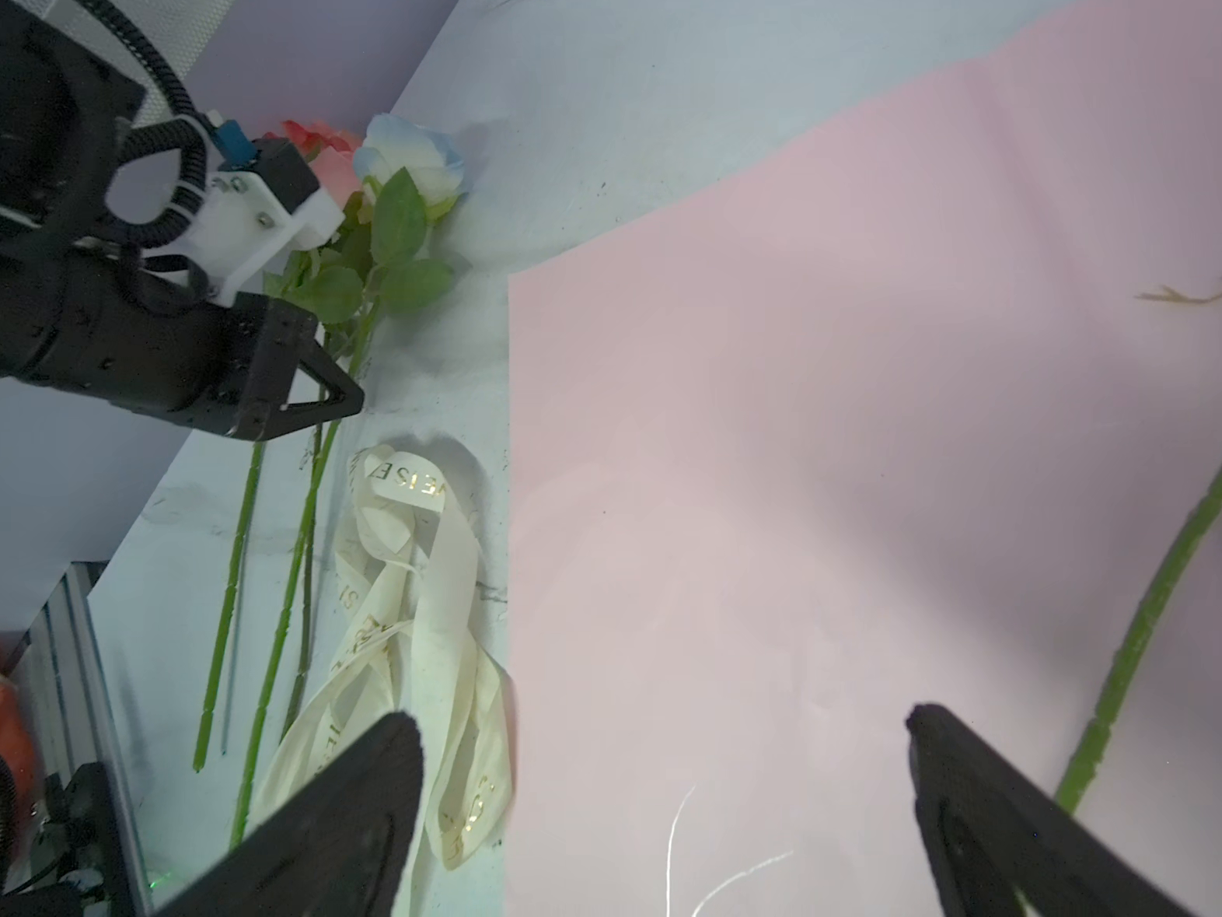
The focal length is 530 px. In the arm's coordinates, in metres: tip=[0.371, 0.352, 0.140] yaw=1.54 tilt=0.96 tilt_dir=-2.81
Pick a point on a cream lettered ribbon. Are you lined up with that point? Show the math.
Cream lettered ribbon: at (413, 662)
Where the gripper would land, going straight down: (794, 703)
Offset right in the image ≈ -0.175 m
Offset up in the image ≈ 0.015 m
Image right, in the arm's axes = (cos(yaw), sin(yaw)) = (cos(1.54), sin(1.54)) = (0.031, 1.000)
Image up, in the arm's axes = (-sin(yaw), cos(yaw)) = (-1.000, 0.031)
Move = offset right · image right + offset up · image up = -0.175 · (0.031, 1.000) + 0.015 · (-1.000, 0.031) = (-0.020, -0.175) m
Target = tip + move = (0.371, 0.352) + (-0.020, -0.175) = (0.351, 0.177) m
Distance to move = √((-0.020)² + (-0.175)²) = 0.176 m
Lined up (within 0.02 m)? 0.176 ≥ 0.02, so no
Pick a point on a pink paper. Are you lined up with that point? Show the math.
Pink paper: at (870, 435)
Where the gripper would land, going straight down: (794, 703)
Offset right in the image ≈ 0.040 m
Offset up in the image ≈ 0.090 m
Image right, in the arm's axes = (cos(yaw), sin(yaw)) = (cos(1.54), sin(1.54)) = (0.031, 1.000)
Image up, in the arm's axes = (-sin(yaw), cos(yaw)) = (-1.000, 0.031)
Move = offset right · image right + offset up · image up = 0.040 · (0.031, 1.000) + 0.090 · (-1.000, 0.031) = (-0.089, 0.043) m
Target = tip + move = (0.371, 0.352) + (-0.089, 0.043) = (0.282, 0.395) m
Distance to move = √((-0.089)² + 0.043²) = 0.099 m
Lined up (within 0.02 m)? 0.099 ≥ 0.02, so no
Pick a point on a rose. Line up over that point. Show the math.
Rose: at (398, 147)
Where the gripper would land, going straight down: (794, 703)
Offset right in the image ≈ -0.215 m
Offset up in the image ≈ 0.313 m
Image right, in the arm's axes = (cos(yaw), sin(yaw)) = (cos(1.54), sin(1.54)) = (0.031, 1.000)
Image up, in the arm's axes = (-sin(yaw), cos(yaw)) = (-1.000, 0.031)
Move = offset right · image right + offset up · image up = -0.215 · (0.031, 1.000) + 0.313 · (-1.000, 0.031) = (-0.320, -0.205) m
Target = tip + move = (0.371, 0.352) + (-0.320, -0.205) = (0.051, 0.147) m
Distance to move = √((-0.320)² + (-0.205)²) = 0.380 m
Lined up before the move (within 0.02 m)? 0.380 ≥ 0.02, so no
